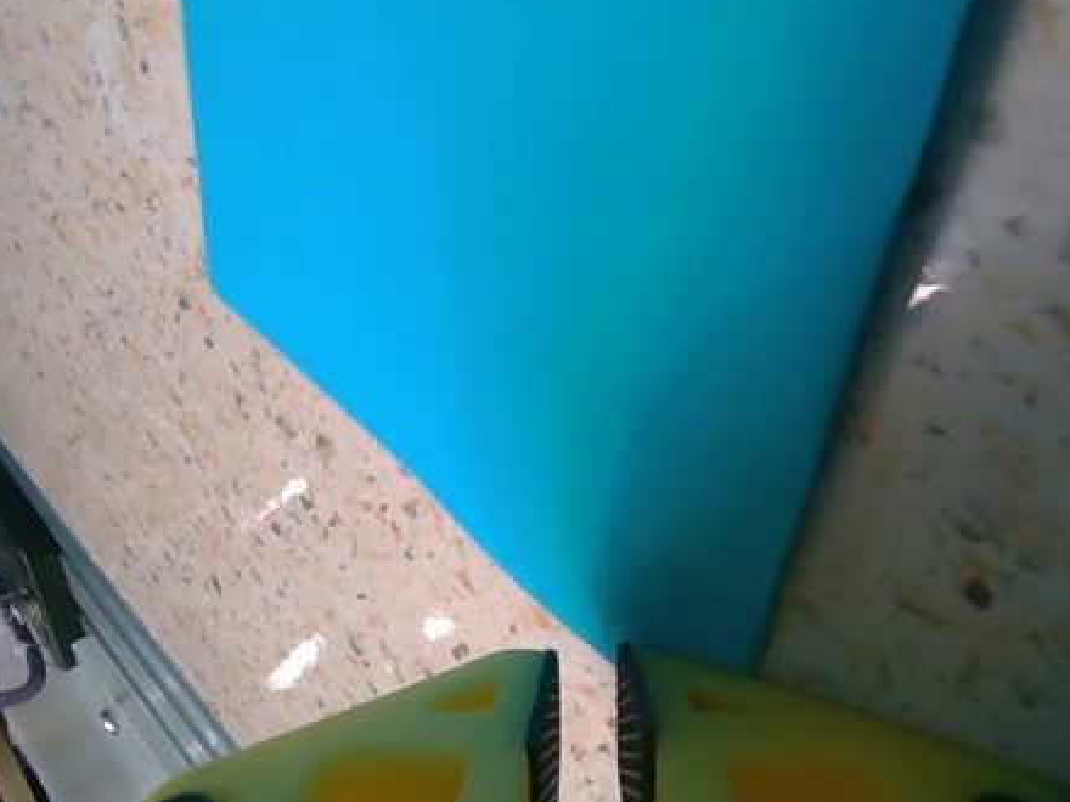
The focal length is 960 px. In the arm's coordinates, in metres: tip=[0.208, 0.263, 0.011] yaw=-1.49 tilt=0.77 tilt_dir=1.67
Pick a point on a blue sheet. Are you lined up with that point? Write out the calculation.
Blue sheet: pixel (567, 40)
Spot straight below the gripper: (620, 670)
Gap right in the image ~ -0.004 m
Gap up in the image ~ 0.061 m
Image right, in the arm's axes = (cos(yaw), sin(yaw)) = (cos(-1.49), sin(-1.49)) = (0.081, -0.997)
Image up, in the arm's axes = (-sin(yaw), cos(yaw)) = (0.997, 0.081)
Move = gap right * image right + gap up * image up = -0.004 * (0.081, -0.997) + 0.061 * (0.997, 0.081) = (0.060, 0.009) m
New position = tip + move = (0.208, 0.263) + (0.060, 0.009) = (0.268, 0.272) m
Distance to move = sqrt(0.060**2 + 0.009**2) = 0.061 m
Lined up (within 0.02 m)? 0.061 >= 0.02, so no
